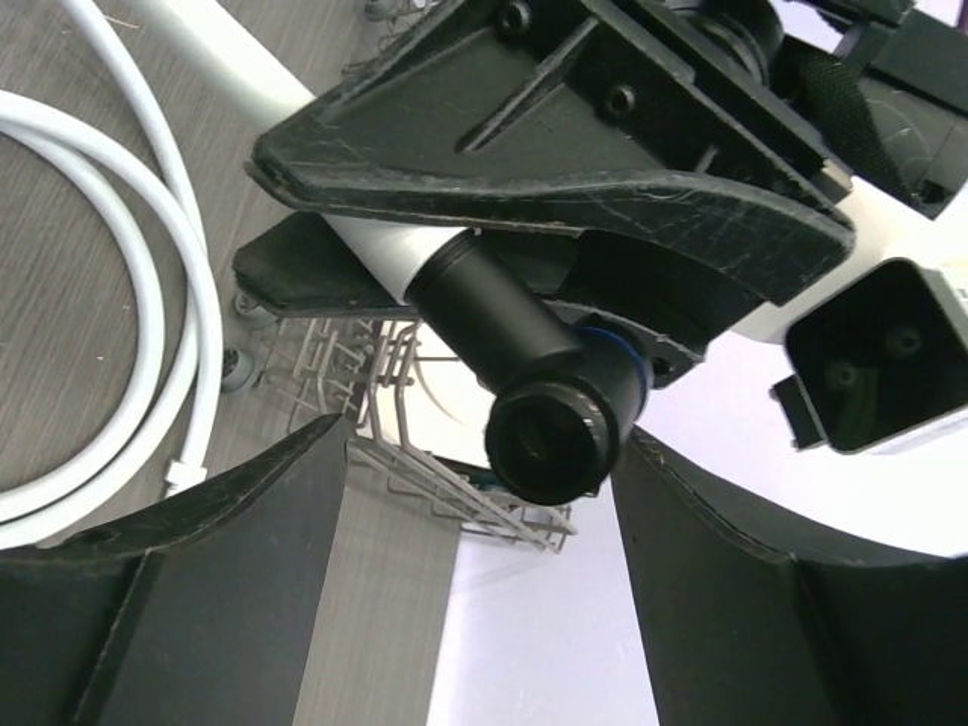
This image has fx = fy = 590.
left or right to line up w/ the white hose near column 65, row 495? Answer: Left, I think.
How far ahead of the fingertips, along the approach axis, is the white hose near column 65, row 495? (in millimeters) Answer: 64 millimeters forward.
